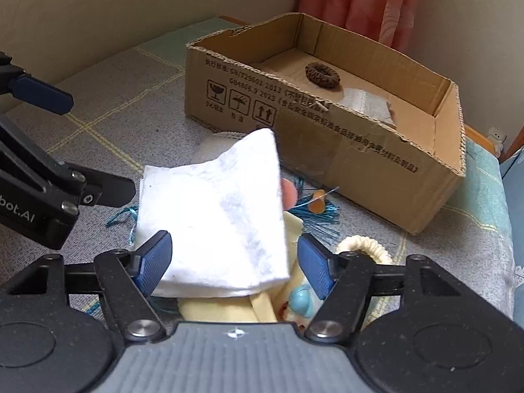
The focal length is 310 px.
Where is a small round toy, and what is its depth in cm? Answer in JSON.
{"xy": [319, 73], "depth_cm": 35.4}
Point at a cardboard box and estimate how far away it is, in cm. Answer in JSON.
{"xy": [247, 81], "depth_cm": 23.8}
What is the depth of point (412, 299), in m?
0.061
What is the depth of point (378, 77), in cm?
39.6
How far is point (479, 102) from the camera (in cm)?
93.1
